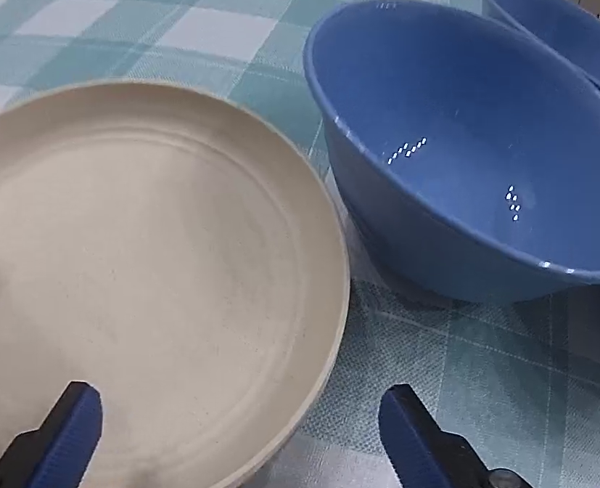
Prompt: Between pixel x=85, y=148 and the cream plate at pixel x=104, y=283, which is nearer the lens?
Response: The nearer one is the cream plate at pixel x=104, y=283.

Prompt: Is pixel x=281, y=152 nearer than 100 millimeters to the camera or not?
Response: Nope

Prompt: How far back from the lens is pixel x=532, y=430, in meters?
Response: The camera is 0.173 meters from pixel x=532, y=430.

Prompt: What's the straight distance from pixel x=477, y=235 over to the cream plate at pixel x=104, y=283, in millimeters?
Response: About 143 millimeters.

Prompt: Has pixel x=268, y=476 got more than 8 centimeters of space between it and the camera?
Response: Yep

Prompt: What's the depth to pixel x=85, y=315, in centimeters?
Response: 16.3 centimeters from the camera.

